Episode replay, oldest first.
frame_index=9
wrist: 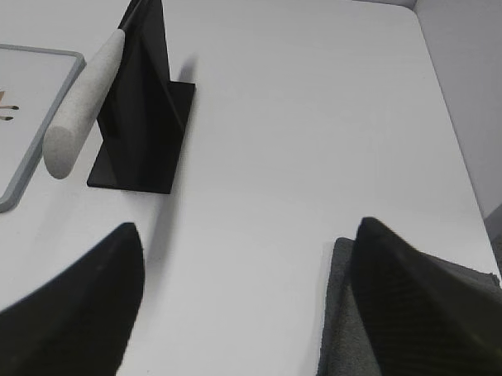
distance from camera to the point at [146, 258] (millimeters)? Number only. 354
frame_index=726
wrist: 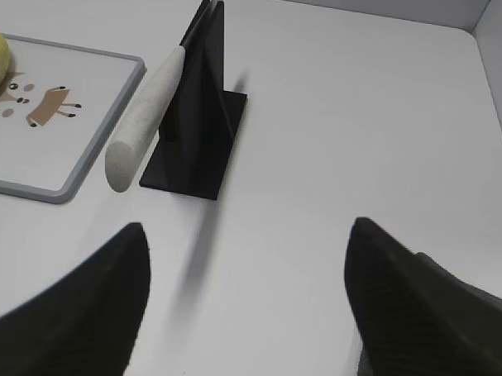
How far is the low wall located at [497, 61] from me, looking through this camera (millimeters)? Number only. 537
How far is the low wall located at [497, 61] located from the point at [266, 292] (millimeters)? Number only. 450
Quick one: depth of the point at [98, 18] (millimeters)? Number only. 570
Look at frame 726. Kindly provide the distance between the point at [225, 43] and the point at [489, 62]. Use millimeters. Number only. 368
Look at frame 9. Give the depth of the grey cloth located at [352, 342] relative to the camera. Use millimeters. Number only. 308
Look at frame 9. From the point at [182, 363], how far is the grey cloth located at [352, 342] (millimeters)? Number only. 127
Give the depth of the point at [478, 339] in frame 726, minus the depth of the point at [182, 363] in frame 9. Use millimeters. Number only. -242
